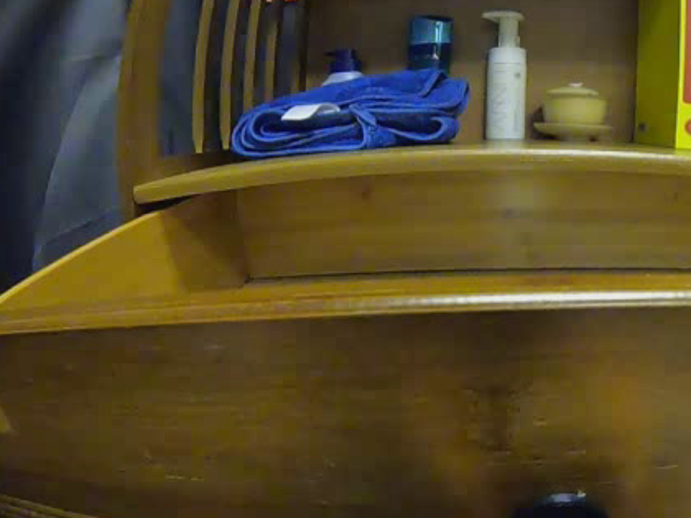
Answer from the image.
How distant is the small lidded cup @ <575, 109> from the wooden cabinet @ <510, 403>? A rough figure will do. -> 0.53 metres
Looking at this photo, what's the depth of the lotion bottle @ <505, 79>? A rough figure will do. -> 0.60 metres
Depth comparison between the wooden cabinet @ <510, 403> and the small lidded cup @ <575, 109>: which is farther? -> the small lidded cup
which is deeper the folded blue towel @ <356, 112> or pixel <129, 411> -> the folded blue towel @ <356, 112>
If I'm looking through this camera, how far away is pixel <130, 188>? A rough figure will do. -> 0.37 metres
